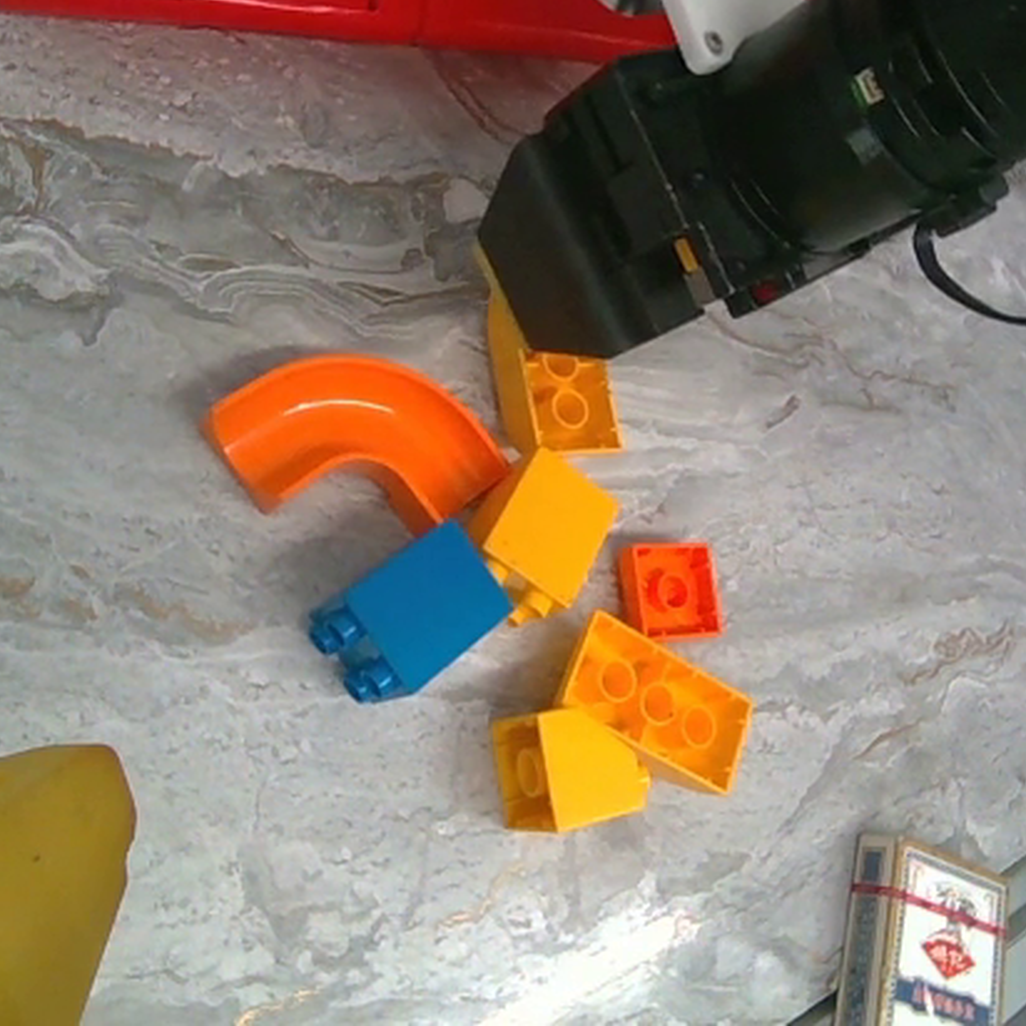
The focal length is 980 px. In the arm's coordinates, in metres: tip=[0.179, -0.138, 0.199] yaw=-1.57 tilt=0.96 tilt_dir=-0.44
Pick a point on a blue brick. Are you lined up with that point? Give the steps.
Blue brick: pixel (417, 611)
Where the gripper would land if it went straight down: (224, 812)
Gap right in the picture ≈ 0.037 m
Gap up in the picture ≈ 0.050 m
Picture right, in the arm's axes = (cos(yaw), sin(yaw)) = (cos(-1.57), sin(-1.57)) = (0.001, -1.000)
Picture up, in the arm's axes = (-sin(yaw), cos(yaw)) = (1.000, 0.001)
Move = gap right × picture right + gap up × picture up = 0.037 × (0.001, -1.000) + 0.050 × (1.000, 0.001) = (0.050, -0.037) m
New position = tip + move = (0.179, -0.138) + (0.050, -0.037) = (0.229, -0.175) m
Length of the move = √(0.050² + (-0.037)²) = 0.062 m
Lined up (within 0.02 m)? 0.062 ≥ 0.02, so no
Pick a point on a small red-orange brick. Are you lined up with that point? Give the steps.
Small red-orange brick: pixel (668, 586)
Where the gripper would land if it went straight down: (224, 812)
Gap right in the picture ≈ 0.134 m
Gap up in the picture ≈ 0.073 m
Picture right, in the arm's axes = (cos(yaw), sin(yaw)) = (cos(-1.57), sin(-1.57)) = (0.001, -1.000)
Picture up, in the arm's axes = (-sin(yaw), cos(yaw)) = (1.000, 0.001)
Move = gap right × picture right + gap up × picture up = 0.134 × (0.001, -1.000) + 0.073 × (1.000, 0.001) = (0.073, -0.134) m
New position = tip + move = (0.179, -0.138) + (0.073, -0.134) = (0.252, -0.272) m
Length of the move = √(0.073² + (-0.134)²) = 0.153 m
Lined up (within 0.02 m)? 0.153 ≥ 0.02, so no
